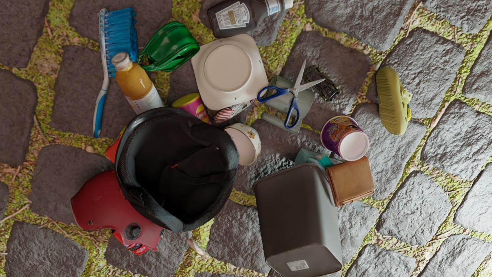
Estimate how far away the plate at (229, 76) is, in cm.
82.2
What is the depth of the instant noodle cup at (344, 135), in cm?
93.5
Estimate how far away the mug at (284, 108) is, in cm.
87.2
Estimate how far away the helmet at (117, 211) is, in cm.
86.6
